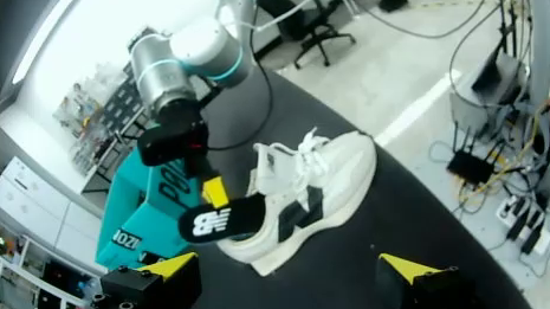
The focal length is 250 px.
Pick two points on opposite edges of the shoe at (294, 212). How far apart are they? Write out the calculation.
True size ≈ 23.4 cm
Edges: (272, 271), (323, 137)
Size in the image = √((323 − 272)² + (271 − 137)²) = 143 px
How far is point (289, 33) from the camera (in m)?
2.10
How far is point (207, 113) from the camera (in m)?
0.96
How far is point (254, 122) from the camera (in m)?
0.70
